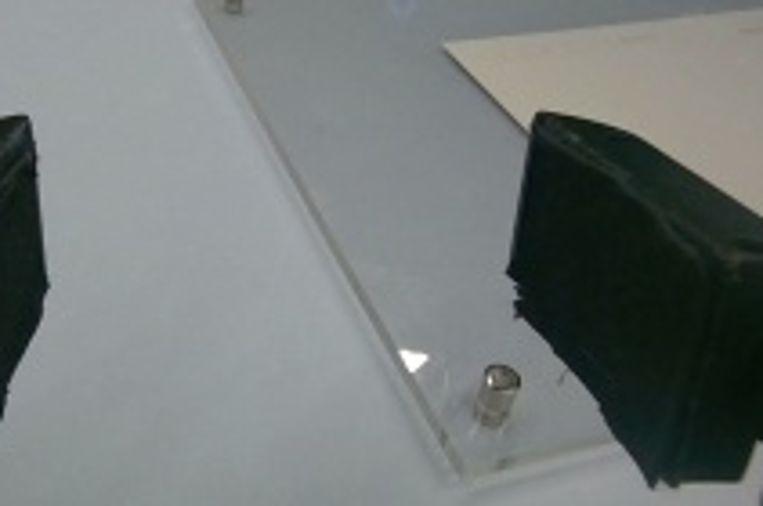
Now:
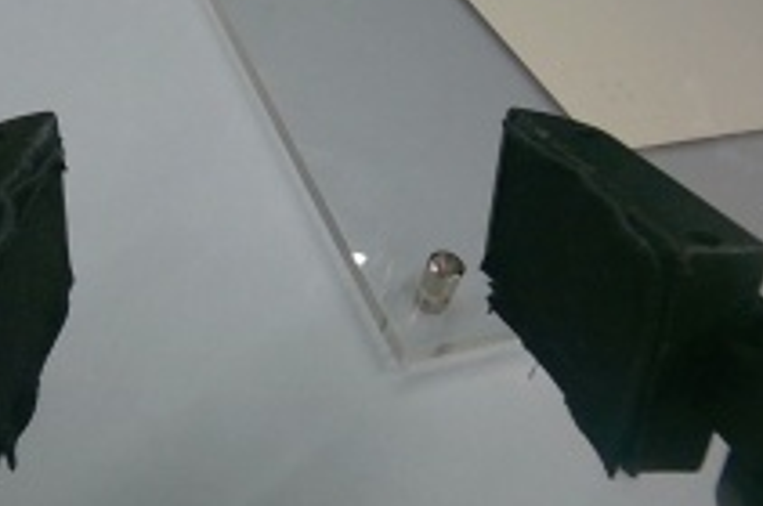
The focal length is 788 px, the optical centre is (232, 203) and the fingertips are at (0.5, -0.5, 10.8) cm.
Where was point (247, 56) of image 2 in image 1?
[297, 176]
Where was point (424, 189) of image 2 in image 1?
[475, 302]
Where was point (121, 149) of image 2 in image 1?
[168, 263]
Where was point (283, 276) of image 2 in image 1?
[340, 390]
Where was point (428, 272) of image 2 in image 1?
[485, 385]
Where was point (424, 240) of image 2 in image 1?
[480, 353]
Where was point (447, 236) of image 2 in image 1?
[501, 350]
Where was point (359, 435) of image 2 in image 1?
out of view
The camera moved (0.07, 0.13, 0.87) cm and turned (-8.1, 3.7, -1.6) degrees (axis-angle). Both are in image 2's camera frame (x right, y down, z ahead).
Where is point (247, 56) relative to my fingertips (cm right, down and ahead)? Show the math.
In image 1: (297, 176)
Lens distortion: small
With the camera's turn undone = (297, 176) rotated by (8.1, -3.7, 1.6) degrees = (249, 65)
Parallax in y = 65 - 56 = 9 px, too small to triangulate
Estimated depth ≈ 23.6 cm
Right of the camera = (x - centre x) · depth / focal length = (247 - 232) · 23.6 / 788 = 0.4 cm
Down from the camera = (y - centre y) · depth / focal length = (56 - 203) · 23.6 / 788 = -4.4 cm
Offset = (right, down, depth) - fingertips = (0.4, -4.4, 23.6) - (0.5, -0.5, 10.8) = (-0.1, -3.9, 12.8) cm
Between the fingers? no
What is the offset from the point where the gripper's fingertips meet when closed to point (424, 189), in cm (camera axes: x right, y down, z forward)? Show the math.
In image 1: (475, 302)
Lens distortion: small
With the camera's turn undone = (475, 302) rotated by (8.1, -3.7, 1.6) degrees = (417, 195)
Parallax in x = 417 - 424 = -7 px, too small to triangulate
Estimated depth ≈ 20.2 cm
Right of the camera = (x - centre x) · depth / focal length = (424 - 232) · 20.2 / 788 = 4.9 cm
Down from the camera = (y - centre y) · depth / focal length = (189 - 203) · 20.2 / 788 = -0.4 cm
Offset = (right, down, depth) - fingertips = (4.9, -0.4, 20.2) - (0.5, -0.5, 10.8) = (4.4, 0.1, 9.4) cm
Between the fingers? no
